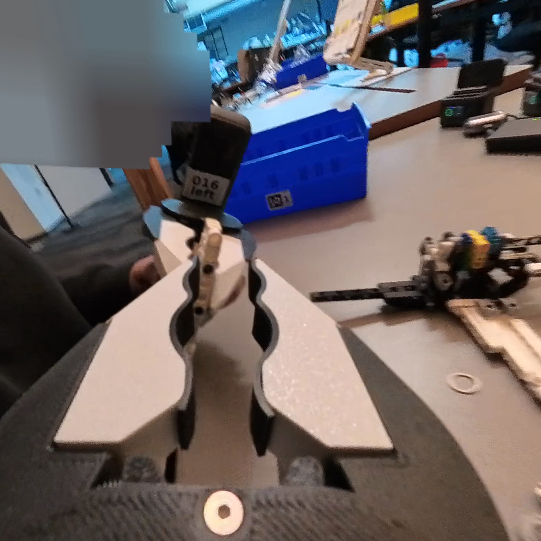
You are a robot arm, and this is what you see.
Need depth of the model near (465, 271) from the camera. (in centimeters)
31.1 centimeters

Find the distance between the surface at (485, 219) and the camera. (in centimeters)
41.0 centimeters

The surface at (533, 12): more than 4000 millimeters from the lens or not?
no

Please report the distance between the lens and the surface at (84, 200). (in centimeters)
427.9 centimeters

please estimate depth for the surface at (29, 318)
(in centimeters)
21.5 centimeters

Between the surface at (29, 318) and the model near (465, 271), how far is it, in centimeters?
36.1 centimeters

